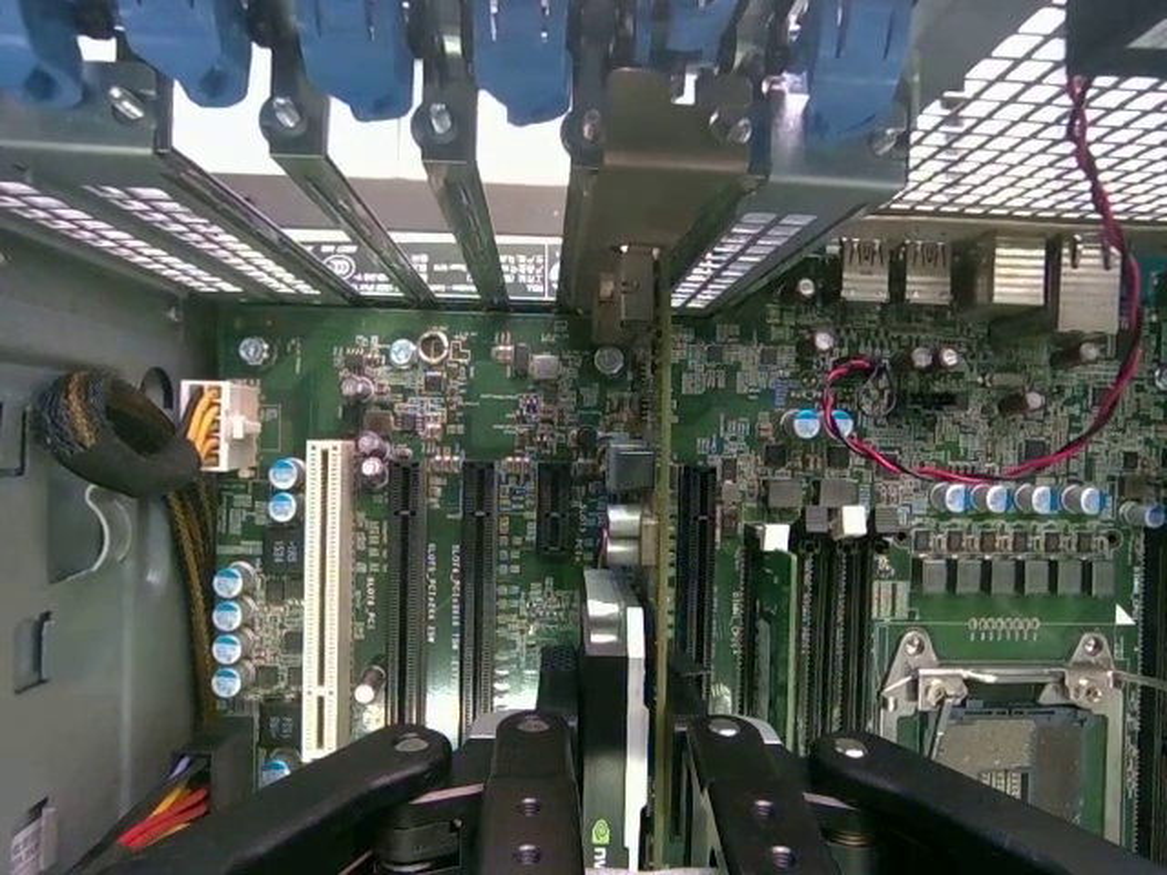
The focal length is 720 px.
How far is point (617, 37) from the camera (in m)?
0.092
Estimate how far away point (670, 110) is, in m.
0.096
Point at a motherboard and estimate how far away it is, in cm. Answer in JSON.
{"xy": [456, 460], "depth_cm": 20.4}
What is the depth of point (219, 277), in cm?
17.0
